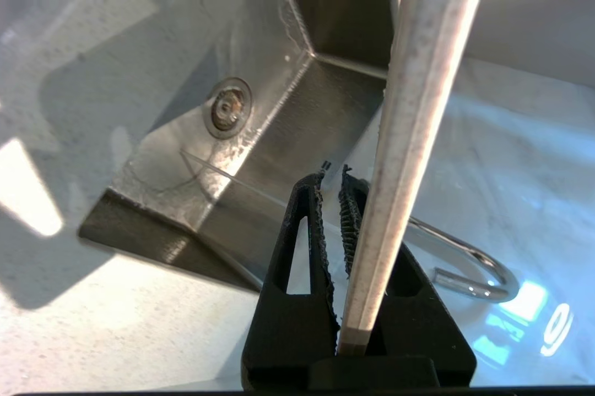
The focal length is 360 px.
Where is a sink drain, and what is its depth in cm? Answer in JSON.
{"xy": [227, 103], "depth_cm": 65.6}
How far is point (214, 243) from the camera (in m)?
0.708
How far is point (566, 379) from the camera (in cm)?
52.2
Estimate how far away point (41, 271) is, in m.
0.272
